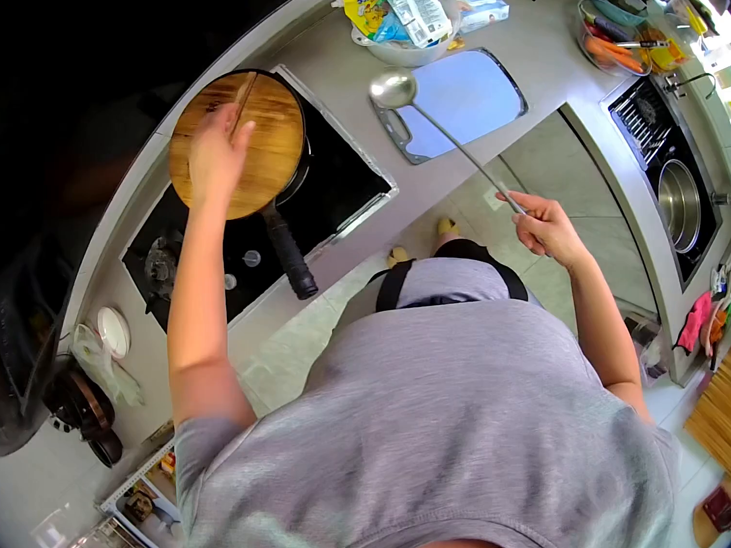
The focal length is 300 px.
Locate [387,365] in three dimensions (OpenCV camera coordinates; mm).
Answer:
(17, 72, 226)

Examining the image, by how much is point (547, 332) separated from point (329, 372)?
0.618 feet

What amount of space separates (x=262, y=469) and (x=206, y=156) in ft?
1.123

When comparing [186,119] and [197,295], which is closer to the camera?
[197,295]

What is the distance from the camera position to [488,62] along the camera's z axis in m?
0.537

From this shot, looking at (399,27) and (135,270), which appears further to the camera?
(135,270)

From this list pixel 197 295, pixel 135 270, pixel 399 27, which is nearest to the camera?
pixel 197 295

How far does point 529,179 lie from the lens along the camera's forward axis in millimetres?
1072

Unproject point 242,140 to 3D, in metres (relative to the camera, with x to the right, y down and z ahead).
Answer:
(-0.162, -0.176, 0.340)

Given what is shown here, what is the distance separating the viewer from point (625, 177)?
52.7cm

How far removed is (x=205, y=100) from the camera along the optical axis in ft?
1.561

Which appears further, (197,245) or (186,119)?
(186,119)

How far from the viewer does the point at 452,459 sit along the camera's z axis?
0.156 meters

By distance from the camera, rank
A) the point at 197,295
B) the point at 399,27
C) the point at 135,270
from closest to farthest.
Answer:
the point at 197,295 → the point at 399,27 → the point at 135,270

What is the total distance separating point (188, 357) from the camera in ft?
0.998

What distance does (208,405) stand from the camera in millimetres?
296

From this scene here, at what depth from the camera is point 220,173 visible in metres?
0.319

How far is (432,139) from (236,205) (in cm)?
43.6

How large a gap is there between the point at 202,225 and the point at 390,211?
15.73 inches

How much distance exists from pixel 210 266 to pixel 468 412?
318 millimetres

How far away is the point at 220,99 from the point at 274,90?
0.115 m

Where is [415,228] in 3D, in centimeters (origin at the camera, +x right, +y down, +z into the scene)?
(24.0, -21.9, 142.0)

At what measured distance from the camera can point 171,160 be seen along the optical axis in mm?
497
